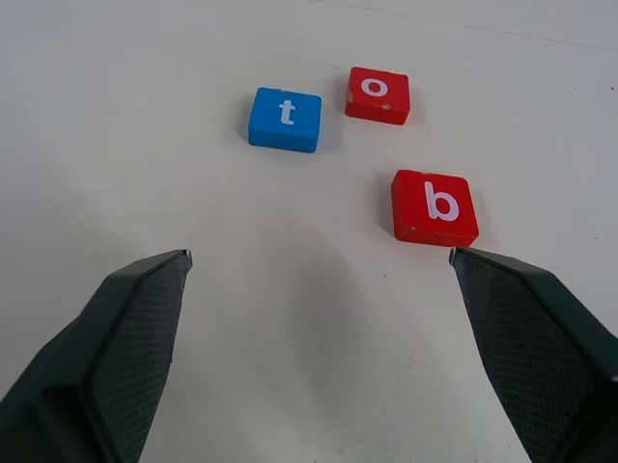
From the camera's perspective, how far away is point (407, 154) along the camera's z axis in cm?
17.9

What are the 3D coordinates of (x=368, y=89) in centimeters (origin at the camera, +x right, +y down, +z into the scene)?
(3.3, -7.1, 18.9)

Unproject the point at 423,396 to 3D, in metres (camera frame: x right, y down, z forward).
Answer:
(0.038, 0.052, 0.119)

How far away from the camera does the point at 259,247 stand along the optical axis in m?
0.140

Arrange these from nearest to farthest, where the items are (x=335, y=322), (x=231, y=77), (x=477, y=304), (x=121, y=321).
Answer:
(x=121, y=321)
(x=477, y=304)
(x=335, y=322)
(x=231, y=77)

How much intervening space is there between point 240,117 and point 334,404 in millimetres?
130

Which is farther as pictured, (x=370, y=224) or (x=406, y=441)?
(x=370, y=224)

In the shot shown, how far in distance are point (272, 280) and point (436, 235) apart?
0.064m

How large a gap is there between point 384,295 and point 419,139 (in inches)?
3.46

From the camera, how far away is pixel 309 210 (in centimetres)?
15.3

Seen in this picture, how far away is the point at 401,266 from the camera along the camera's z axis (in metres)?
0.144

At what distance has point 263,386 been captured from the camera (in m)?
0.114

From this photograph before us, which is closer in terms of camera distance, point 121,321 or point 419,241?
point 121,321

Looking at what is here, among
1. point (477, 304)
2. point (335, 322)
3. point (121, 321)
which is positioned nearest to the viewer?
point (121, 321)

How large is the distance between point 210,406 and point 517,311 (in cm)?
8.2

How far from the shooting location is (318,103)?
178 mm

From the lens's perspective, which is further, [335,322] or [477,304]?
[335,322]

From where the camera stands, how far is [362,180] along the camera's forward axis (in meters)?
0.166

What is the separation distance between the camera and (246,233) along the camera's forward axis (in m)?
0.143

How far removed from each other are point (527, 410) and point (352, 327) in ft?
0.208

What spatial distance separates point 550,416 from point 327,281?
8.1cm

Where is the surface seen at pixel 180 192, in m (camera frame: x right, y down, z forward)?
(-0.049, -0.016, 0.152)

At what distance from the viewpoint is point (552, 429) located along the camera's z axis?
6.3 centimetres
